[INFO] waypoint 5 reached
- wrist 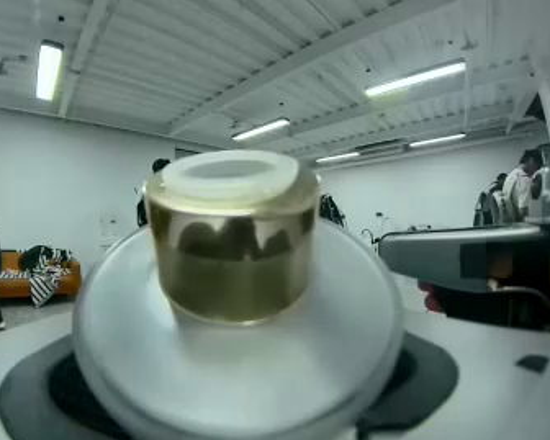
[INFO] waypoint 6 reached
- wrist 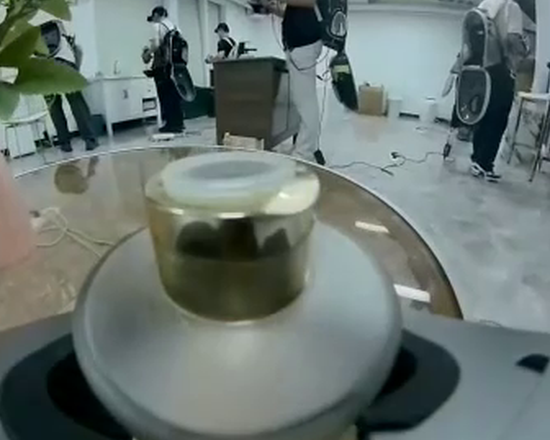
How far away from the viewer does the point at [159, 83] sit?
2.31 m
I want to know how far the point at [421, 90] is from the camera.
4.94 m
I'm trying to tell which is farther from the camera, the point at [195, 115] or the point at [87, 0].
the point at [195, 115]
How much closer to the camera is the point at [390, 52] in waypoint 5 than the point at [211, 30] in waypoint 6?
1.74 m
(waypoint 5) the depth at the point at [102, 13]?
1.13 m
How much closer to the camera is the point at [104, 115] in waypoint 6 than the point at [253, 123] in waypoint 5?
1.85 m
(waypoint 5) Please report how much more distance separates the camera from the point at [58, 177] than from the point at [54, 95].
0.42 m
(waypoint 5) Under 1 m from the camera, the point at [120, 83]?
no
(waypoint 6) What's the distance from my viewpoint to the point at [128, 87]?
2.50 m
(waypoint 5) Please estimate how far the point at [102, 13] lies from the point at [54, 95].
1.98 m
